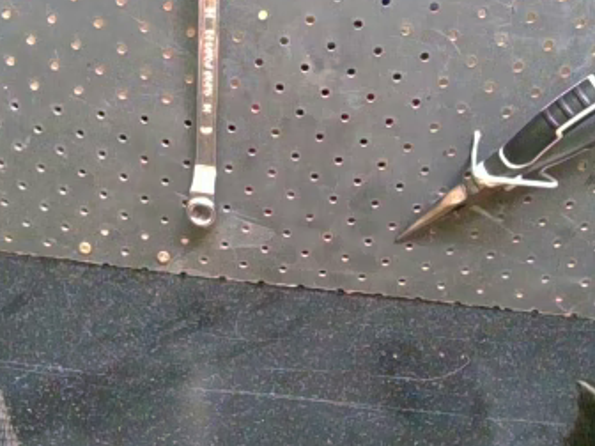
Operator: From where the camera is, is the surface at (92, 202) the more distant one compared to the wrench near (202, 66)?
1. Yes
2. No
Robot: 1
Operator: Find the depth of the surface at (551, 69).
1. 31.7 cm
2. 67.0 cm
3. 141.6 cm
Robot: 1
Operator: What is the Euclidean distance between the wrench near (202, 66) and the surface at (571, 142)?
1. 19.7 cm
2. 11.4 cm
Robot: 1
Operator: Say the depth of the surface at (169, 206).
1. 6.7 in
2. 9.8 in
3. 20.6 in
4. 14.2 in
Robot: 4
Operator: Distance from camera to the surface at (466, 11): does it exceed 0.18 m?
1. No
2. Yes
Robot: 2
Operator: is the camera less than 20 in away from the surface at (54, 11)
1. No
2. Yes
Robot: 2
